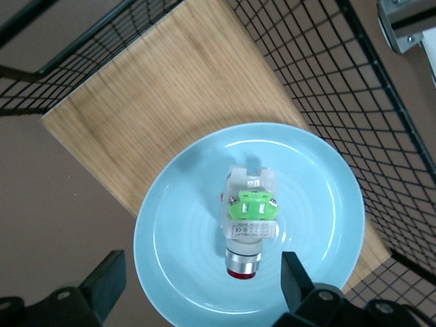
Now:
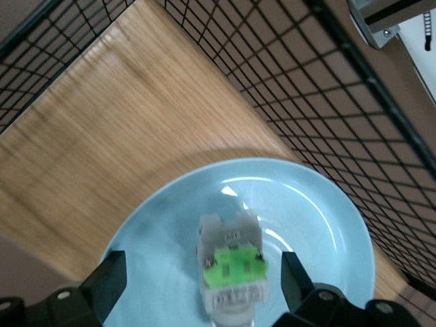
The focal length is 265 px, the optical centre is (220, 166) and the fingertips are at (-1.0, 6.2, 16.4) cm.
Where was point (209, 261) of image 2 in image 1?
[233, 199]
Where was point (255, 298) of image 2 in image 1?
[265, 234]
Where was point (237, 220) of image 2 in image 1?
[259, 172]
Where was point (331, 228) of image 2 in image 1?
[333, 195]
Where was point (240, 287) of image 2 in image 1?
[255, 224]
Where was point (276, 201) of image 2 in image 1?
[291, 165]
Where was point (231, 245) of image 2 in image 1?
[252, 190]
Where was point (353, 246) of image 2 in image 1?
[349, 215]
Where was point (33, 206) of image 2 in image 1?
[101, 139]
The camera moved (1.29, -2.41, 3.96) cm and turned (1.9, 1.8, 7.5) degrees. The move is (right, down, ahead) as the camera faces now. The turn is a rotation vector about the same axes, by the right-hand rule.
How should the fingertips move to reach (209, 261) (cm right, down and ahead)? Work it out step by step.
In image 1: (233, 199)
Lens distortion: small
Corrected for the turn = (233, 199) rotated by (-1.9, -1.8, -7.5) degrees = (230, 206)
Parallax in y = 206 − 261 = -55 px
Pixels from centre = 206 − 166 = 40 px
Depth = (focal length × move down − pixels from centre × move ahead) / parallax = (265 × (-2.41) − 40 × 3.96) / (-55) = (-638.65 − 158.4) / (-55) = -797.05 / (-55) = 14.5 cm
Right of the camera = (x − centre x) × depth / focal length = (209 − 220) × 14.5 / 265 = -0.6 cm
Down from the camera = (y − centre y) × depth / focal length = (261 − 166) × 14.5 / 265 = 5.2 cm
From the fingertips = (right, down, depth) − fingertips = (-0.6, 5.2, 14.5) − (-1.0, 6.2, 16.4) = (0.4, -1.0, -1.9) cm
Between the fingers? maybe
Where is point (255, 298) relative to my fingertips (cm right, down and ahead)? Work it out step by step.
In image 1: (265, 234)
Lens distortion: small
Corrected for the turn = (265, 234) rotated by (-1.9, -1.8, -7.5) degrees = (266, 237)
Parallax in y = 237 − 298 = -61 px
Pixels from centre = 237 − 166 = 71 px
Depth = (focal length × move down − pixels from centre × move ahead) / parallax = (265 × (-2.41) − 71 × 3.96) / (-61) = (-638.65 − 281.16) / (-61) = -919.81 / (-61) = 15.1 cm
Right of the camera = (x − centre x) × depth / focal length = (255 − 220) × 15.1 / 265 = 2.0 cm
Down from the camera = (y − centre y) × depth / focal length = (298 − 166) × 15.1 / 265 = 7.5 cm
From the fingertips = (right, down, depth) − fingertips = (2.0, 7.5, 15.1) − (-1.0, 6.2, 16.4) = (3.0, 1.3, -1.3) cm
Between the fingers? maybe
